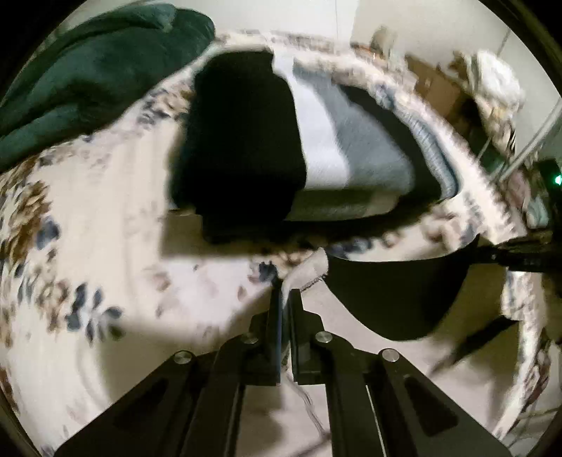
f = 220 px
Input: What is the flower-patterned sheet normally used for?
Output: It is normally used to cover a bed.
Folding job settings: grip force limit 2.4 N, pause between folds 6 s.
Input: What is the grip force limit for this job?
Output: The grip force limit is 2.4 N.
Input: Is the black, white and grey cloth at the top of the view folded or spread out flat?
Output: It is folded into a thick bundle.
Input: Depth estimate for the spot at 165,212, please. In cm, please.
Output: 19.7cm
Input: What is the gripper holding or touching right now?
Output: A piece of light grey fabric
